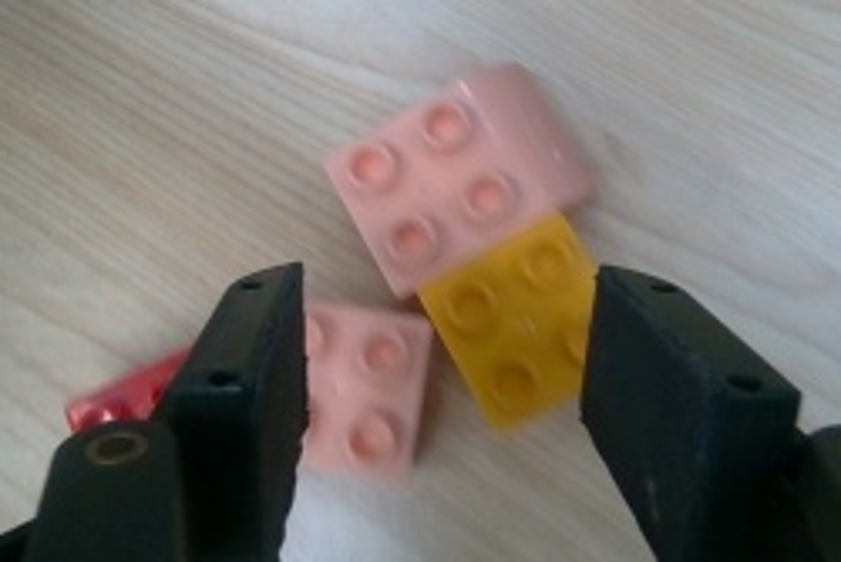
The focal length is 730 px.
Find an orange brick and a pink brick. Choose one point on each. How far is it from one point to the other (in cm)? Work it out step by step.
Orange brick: at (513, 314), depth ≈ 13.7 cm
Pink brick: at (371, 385), depth ≈ 13.9 cm
Difference across the image ≈ 3.0 cm
Depth difference = 13.9 − 13.7 = 0.2 cm
Total distance = √(difference across the image² + depth difference²) = √(3.0² + 0.2²) = 3.0 cm
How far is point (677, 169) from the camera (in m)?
0.154
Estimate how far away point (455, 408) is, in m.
0.156
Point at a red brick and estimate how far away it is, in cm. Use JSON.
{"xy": [119, 395], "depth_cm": 13.6}
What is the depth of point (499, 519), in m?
0.152
